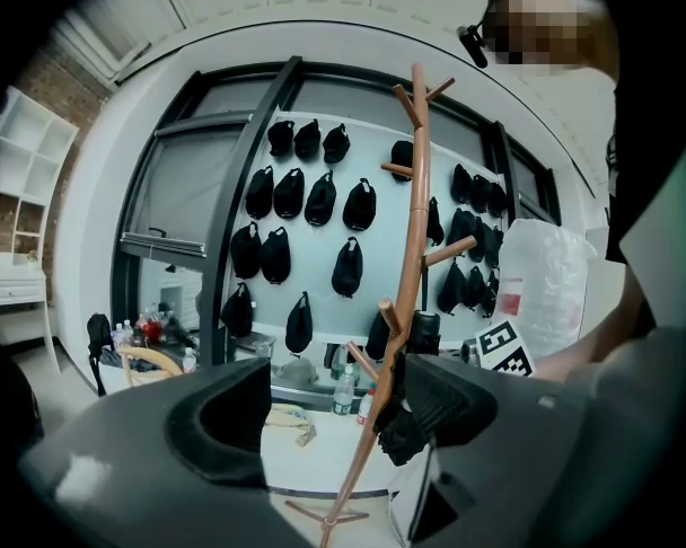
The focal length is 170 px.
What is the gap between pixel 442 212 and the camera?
2.838 feet

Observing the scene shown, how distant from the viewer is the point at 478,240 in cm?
82.9

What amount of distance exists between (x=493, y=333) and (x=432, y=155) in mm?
1116

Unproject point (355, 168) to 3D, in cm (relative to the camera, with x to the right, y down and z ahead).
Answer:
(7.0, -56.2, 81.9)

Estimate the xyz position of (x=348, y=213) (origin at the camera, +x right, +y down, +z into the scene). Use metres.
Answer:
(0.024, -0.289, 0.785)

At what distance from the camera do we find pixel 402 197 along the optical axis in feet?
2.768

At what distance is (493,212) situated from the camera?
0.886 m

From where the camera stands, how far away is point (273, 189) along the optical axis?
2.470 feet

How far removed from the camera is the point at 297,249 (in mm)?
797

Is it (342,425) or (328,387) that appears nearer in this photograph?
(342,425)

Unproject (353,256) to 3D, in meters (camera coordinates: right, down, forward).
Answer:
(0.049, -0.080, 0.769)

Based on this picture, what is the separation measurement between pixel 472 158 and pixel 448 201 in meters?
0.610

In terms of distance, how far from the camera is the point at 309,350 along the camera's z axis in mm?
954

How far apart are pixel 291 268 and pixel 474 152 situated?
5.300 ft

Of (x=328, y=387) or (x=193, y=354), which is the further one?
(x=328, y=387)

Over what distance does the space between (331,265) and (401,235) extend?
1.293 feet

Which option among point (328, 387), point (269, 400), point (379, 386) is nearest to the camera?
point (269, 400)

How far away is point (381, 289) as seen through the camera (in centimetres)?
83.7

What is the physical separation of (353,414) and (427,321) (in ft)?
2.629

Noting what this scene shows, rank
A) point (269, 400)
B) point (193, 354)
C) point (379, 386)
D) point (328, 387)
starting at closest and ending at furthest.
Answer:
point (269, 400) → point (379, 386) → point (193, 354) → point (328, 387)

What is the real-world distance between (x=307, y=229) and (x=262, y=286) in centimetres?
35.7

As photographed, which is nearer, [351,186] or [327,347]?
[351,186]

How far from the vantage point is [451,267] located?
84.2 centimetres
